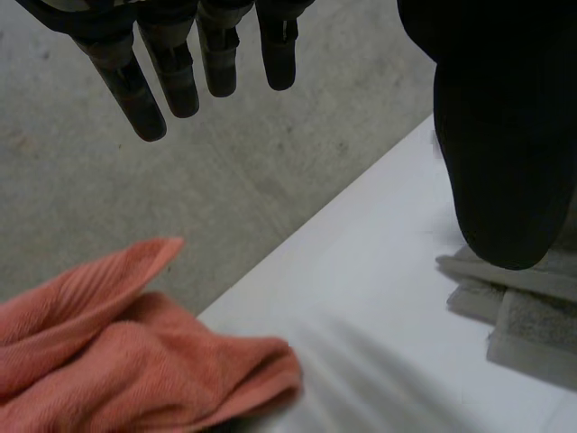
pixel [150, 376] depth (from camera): 24.4 centimetres
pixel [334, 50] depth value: 72.5 centimetres
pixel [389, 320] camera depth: 31.8 centimetres
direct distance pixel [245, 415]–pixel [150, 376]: 12.0 centimetres
